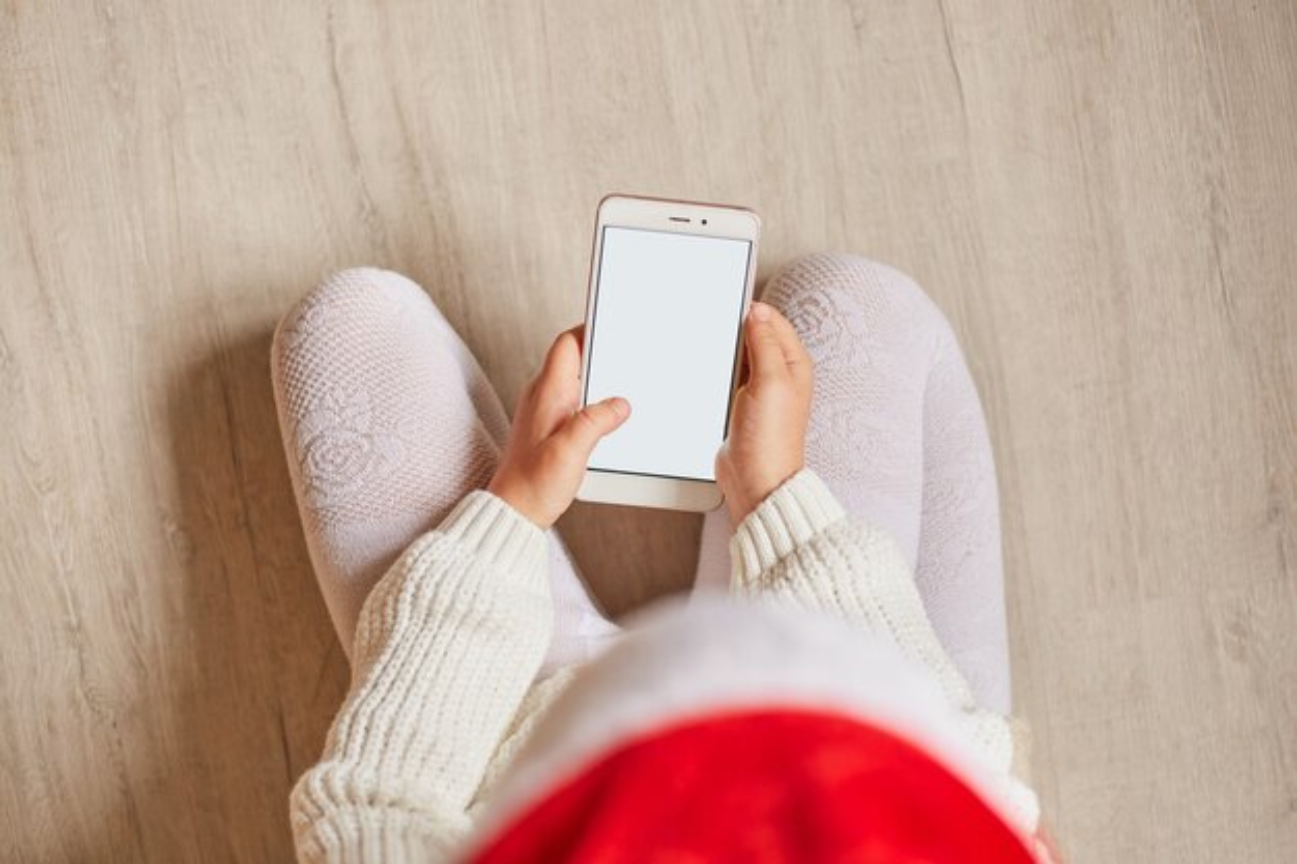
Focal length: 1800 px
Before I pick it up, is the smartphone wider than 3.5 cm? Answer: yes
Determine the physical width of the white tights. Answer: 20.9 cm
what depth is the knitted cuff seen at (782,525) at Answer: 79.8 cm
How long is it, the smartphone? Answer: 14.4 cm
